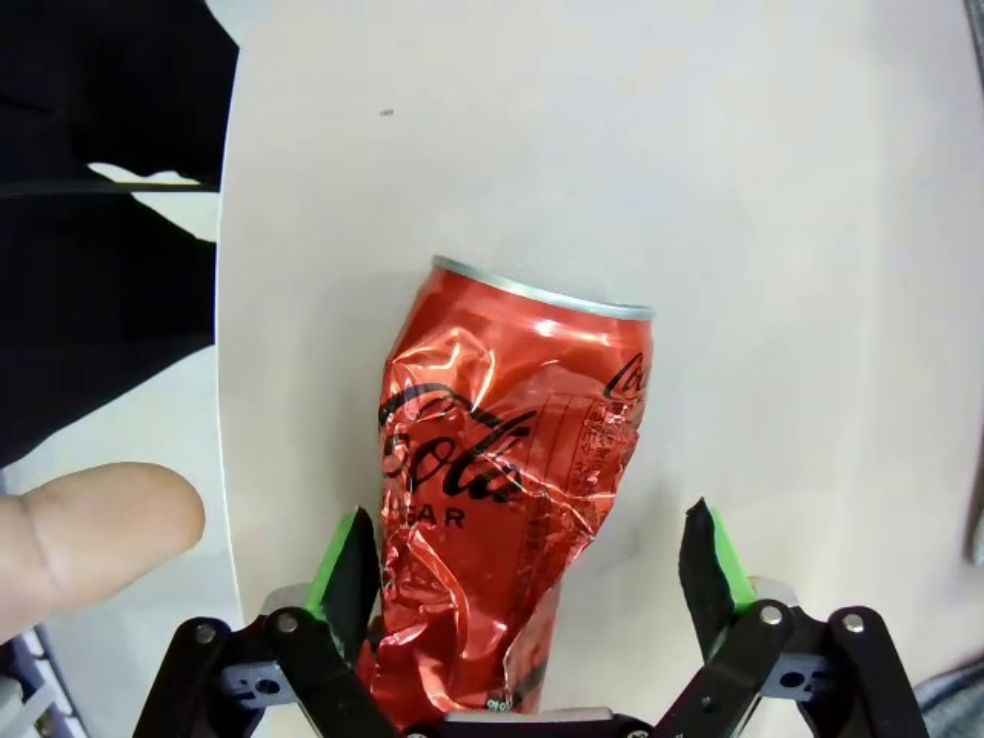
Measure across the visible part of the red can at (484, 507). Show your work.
Real size ≈ 4.5 cm
Edge pixels: (384, 483), (594, 535)
Size in pixels = sqrt((594 - 384)^2 + (535 - 483)^2) = 216 px
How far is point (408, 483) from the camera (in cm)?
10.8
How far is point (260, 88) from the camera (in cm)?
13.0
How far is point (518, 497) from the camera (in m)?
0.107
